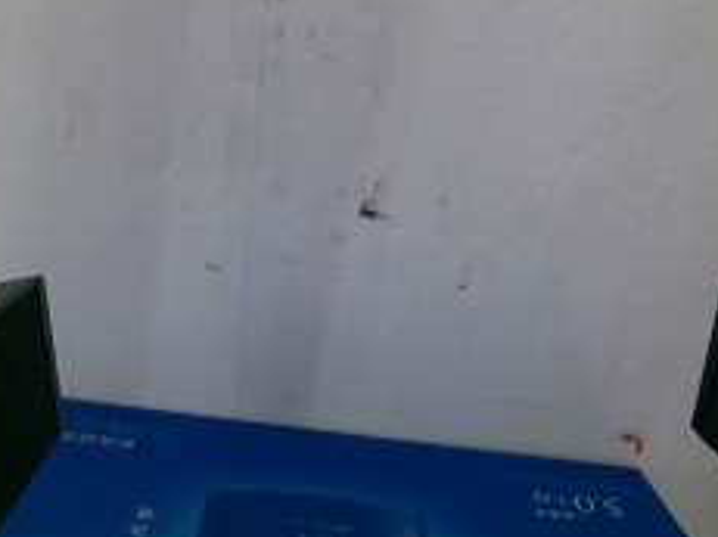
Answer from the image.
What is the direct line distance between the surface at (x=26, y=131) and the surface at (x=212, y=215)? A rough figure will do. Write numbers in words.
seven centimetres
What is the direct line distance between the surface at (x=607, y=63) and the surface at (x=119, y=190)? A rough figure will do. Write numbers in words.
seventeen centimetres
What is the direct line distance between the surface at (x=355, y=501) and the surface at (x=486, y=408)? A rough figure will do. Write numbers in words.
seven centimetres
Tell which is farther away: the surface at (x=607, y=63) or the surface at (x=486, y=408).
the surface at (x=486, y=408)
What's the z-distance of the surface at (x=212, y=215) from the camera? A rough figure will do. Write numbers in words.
twenty-three centimetres
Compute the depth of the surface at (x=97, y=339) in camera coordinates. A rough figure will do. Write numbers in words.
twenty-four centimetres
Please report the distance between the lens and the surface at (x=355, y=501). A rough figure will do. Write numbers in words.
twenty-one centimetres
